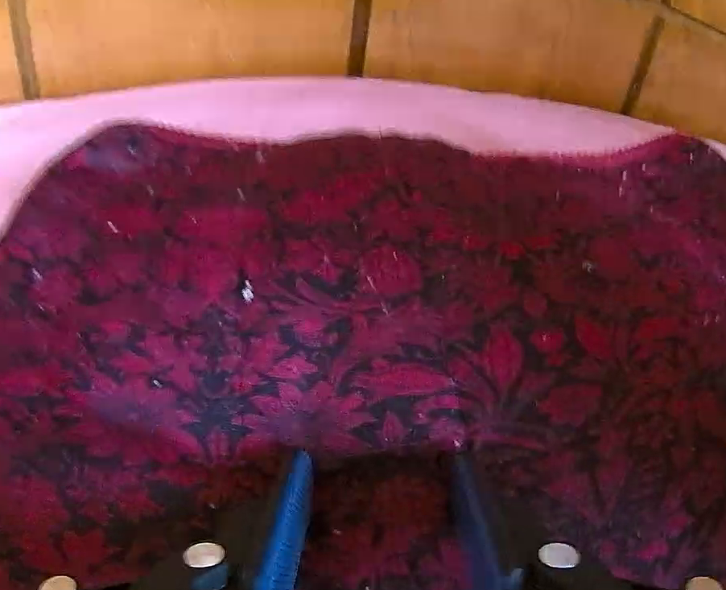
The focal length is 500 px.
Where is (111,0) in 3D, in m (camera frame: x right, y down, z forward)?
(-0.294, -0.351, 0.454)

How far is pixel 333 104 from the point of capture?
47.3cm

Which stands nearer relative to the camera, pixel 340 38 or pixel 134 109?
pixel 134 109

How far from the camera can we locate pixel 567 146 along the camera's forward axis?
475 millimetres

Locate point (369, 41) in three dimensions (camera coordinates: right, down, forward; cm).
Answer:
(0.6, -31.2, 55.6)

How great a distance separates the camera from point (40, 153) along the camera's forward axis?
1.229 feet

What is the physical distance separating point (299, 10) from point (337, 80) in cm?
10.5

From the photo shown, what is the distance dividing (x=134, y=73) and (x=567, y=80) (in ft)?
1.878

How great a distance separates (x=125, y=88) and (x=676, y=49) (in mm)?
772

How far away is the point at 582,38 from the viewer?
0.568 metres

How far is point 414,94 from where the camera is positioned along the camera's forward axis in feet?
1.702

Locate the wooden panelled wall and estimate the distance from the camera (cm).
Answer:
[222, 14], 50.2 cm

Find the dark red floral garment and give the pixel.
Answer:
(383, 319)

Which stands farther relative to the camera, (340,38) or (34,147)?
(340,38)

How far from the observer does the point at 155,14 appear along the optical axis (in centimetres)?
48.3

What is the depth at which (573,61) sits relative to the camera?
0.594 m

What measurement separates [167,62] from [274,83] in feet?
0.498

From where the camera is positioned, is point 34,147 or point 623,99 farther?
point 623,99

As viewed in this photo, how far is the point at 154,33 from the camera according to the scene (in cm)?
49.9
